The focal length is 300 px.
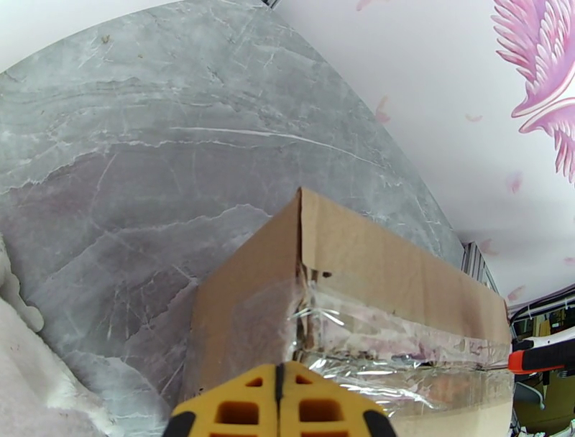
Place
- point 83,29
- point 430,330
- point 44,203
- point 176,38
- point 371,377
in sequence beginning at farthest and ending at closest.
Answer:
point 176,38 → point 83,29 → point 44,203 → point 430,330 → point 371,377

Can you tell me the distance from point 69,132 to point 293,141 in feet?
0.867

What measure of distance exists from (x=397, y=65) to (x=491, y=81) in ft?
0.637

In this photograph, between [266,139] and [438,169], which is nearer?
[266,139]

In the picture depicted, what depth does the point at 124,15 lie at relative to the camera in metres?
0.287

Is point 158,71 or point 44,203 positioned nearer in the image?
point 44,203

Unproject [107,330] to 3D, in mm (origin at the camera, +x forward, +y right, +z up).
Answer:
(196, -136, -82)

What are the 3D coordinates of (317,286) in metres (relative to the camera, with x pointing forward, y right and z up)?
(0.113, 0.014, -0.023)

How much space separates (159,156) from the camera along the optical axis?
10.54 inches

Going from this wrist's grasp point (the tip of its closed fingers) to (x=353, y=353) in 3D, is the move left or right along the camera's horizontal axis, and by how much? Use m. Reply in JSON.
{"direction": "right", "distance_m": 0.027}

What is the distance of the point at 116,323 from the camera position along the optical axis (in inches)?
7.97

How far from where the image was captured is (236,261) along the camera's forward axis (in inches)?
6.72

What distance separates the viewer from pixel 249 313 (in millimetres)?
132

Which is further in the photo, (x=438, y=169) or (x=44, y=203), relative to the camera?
(x=438, y=169)

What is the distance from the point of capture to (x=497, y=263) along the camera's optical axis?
2.030 ft

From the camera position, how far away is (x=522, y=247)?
21.68 inches

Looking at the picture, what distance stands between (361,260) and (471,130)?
54.0 centimetres

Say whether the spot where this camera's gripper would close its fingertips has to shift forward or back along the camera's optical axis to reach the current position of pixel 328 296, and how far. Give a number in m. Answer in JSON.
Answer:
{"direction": "forward", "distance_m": 0.024}

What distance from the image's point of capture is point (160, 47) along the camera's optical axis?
30.5 centimetres

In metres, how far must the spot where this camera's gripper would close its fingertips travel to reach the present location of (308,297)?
0.030

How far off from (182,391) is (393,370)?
0.165m

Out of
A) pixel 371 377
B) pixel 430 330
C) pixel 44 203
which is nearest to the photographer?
pixel 371 377

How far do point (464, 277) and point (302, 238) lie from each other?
131mm

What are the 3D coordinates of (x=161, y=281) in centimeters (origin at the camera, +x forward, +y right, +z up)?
(23.5, -9.9, -4.7)

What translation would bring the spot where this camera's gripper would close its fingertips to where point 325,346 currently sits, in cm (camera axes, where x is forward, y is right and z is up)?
(1.5, 1.4, 0.3)

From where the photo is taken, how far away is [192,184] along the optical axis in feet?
0.914

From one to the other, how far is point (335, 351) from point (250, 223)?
207mm
